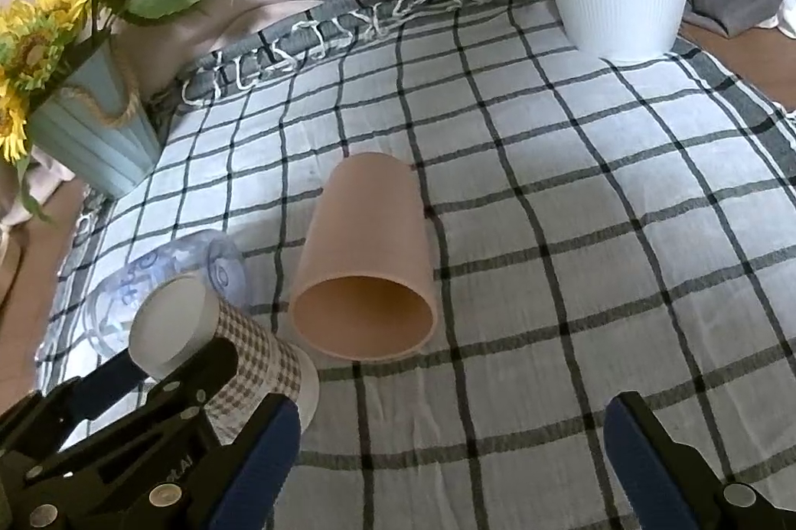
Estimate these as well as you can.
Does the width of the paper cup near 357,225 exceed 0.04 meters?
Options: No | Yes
Yes
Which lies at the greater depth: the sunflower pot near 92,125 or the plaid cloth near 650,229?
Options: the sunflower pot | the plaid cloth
the sunflower pot
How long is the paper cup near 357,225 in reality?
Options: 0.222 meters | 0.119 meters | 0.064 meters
0.119 meters
